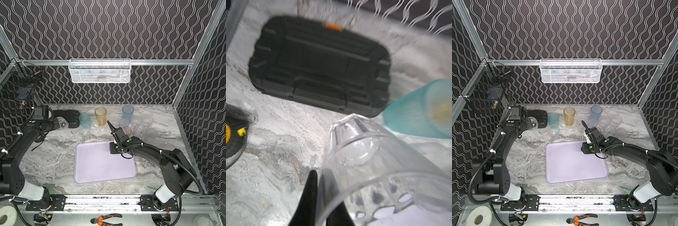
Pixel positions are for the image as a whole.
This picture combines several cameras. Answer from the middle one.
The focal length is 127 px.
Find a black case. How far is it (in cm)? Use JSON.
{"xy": [319, 64], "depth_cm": 21.7}
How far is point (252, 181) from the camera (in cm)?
22.9
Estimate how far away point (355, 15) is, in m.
0.334
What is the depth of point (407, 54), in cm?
32.4
